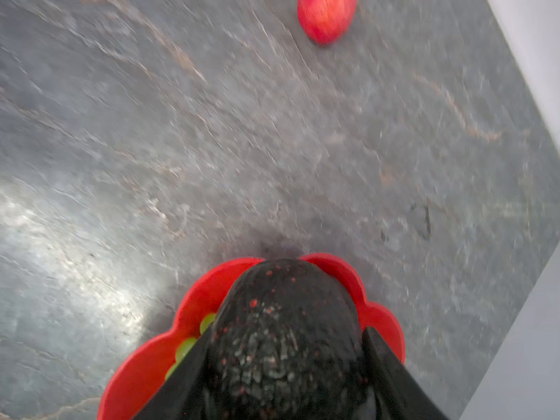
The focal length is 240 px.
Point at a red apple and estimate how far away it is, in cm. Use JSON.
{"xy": [326, 16], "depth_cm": 21.8}
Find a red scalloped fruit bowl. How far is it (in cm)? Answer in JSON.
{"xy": [137, 379], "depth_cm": 16.7}
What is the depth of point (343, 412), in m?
0.069
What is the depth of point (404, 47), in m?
0.298
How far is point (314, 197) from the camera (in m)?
0.255
